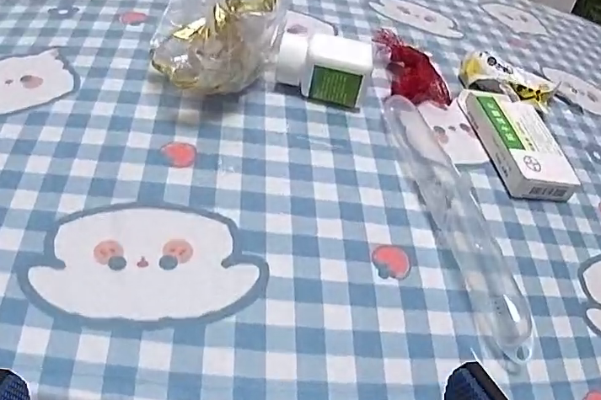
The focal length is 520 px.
true width of the white bottle ... 66 mm
distance camera to the white bottle ... 346 mm
